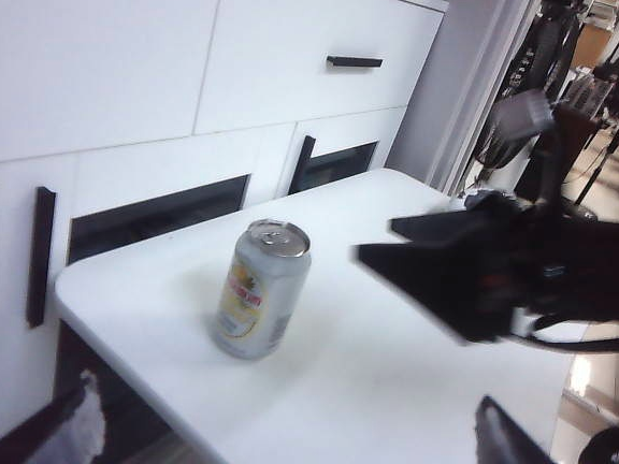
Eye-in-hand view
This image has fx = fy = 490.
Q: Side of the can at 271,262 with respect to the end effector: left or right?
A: Left.
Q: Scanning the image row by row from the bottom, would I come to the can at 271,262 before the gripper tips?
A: No.
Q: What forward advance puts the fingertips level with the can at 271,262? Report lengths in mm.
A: About 252 millimetres.
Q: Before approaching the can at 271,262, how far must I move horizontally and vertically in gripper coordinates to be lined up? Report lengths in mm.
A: 39 millimetres left; 146 millimetres down.
